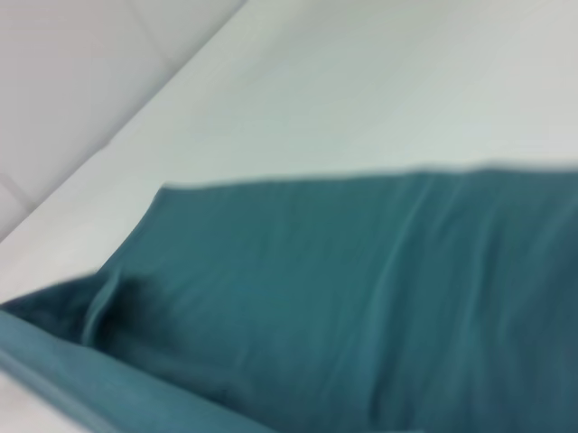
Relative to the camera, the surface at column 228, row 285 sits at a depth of 49.9 centimetres.
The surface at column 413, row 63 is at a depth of 63.9 centimetres.
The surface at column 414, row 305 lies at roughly 37.5 centimetres from the camera.
